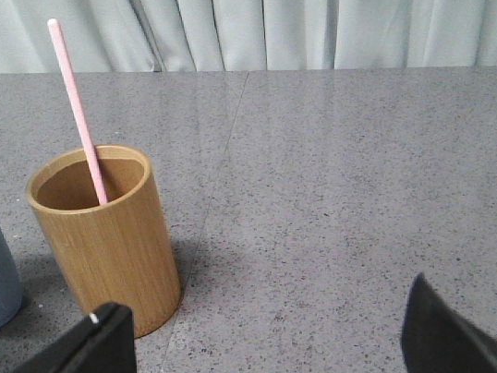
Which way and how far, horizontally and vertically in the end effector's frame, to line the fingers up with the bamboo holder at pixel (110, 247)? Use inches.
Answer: left 4.0 in, down 2.3 in
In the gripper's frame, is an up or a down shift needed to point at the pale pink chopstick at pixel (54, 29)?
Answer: up
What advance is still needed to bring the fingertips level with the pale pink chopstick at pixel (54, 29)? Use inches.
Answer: 9.1 in
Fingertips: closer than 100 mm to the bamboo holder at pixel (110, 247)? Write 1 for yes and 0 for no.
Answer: 0
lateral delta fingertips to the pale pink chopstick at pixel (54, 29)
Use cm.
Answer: left 14.0 cm
